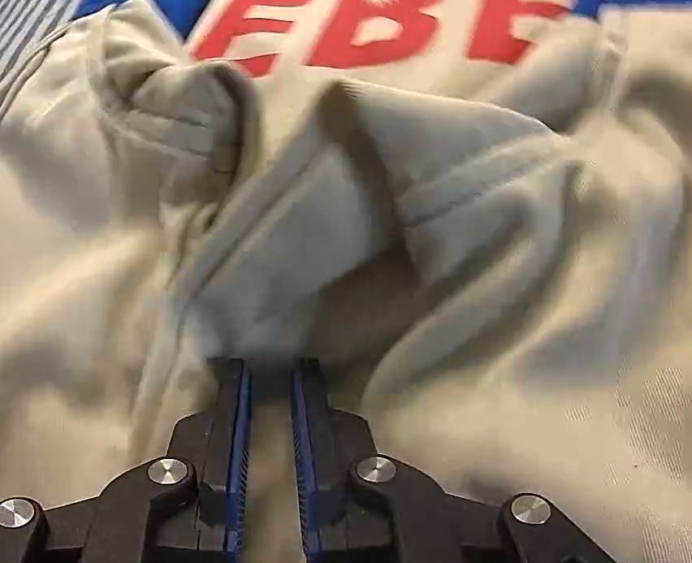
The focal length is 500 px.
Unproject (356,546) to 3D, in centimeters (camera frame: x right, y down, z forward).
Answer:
(0.3, 4.0, 6.9)

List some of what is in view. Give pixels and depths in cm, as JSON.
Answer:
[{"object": "jacket", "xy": [443, 289], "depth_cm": 10.6}]

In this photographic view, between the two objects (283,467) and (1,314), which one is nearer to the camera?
(283,467)

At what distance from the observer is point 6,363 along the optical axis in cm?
12.0

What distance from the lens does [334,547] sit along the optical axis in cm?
6.9

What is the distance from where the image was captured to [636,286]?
103 millimetres

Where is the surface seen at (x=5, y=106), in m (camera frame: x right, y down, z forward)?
(-0.135, -0.069, 0.157)

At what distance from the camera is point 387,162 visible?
9.9 cm

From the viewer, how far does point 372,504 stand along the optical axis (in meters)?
0.075

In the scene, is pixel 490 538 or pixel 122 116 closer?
pixel 490 538

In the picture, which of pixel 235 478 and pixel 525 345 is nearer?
pixel 235 478

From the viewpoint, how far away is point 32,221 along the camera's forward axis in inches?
5.65

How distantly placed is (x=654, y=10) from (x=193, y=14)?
189 millimetres

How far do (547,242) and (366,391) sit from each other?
0.050 m

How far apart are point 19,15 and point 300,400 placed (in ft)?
1.277

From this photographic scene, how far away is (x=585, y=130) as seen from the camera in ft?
0.379

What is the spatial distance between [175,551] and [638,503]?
9.2cm

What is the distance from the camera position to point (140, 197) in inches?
5.35
